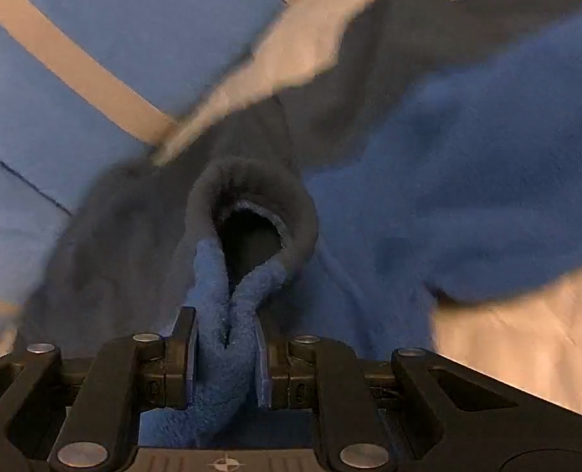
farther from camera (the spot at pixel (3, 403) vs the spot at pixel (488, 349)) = The spot at pixel (488, 349).
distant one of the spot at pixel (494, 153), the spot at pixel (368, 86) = The spot at pixel (368, 86).
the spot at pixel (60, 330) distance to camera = 41 cm.
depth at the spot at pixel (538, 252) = 17 cm.
